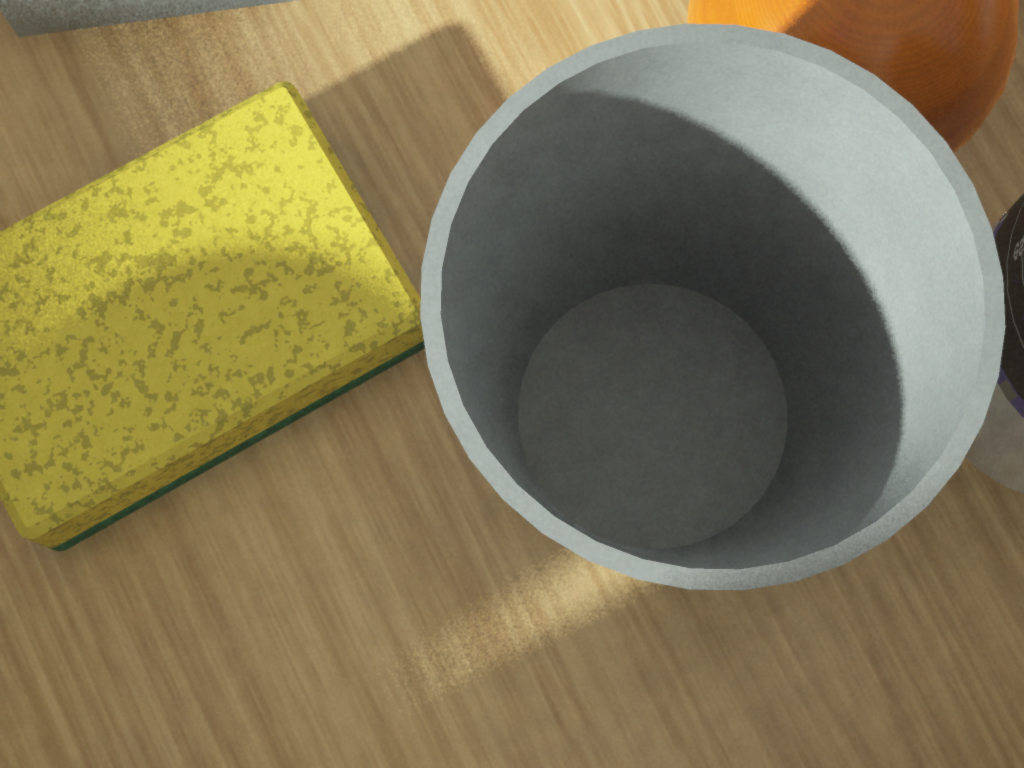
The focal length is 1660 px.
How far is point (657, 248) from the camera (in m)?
0.326
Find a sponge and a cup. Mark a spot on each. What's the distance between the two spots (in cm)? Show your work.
Sponge: pixel (187, 315), depth ≈ 31.9 cm
Cup: pixel (712, 306), depth ≈ 34.2 cm
Difference across the image ≈ 10.4 cm
Depth difference = 34.2 − 31.9 = 2.3 cm
Straight-line distance = √(difference across the image² + depth difference²) = √(10.4² + 2.3²) = 10.7 cm
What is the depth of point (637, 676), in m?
0.330
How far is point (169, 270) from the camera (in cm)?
32.0
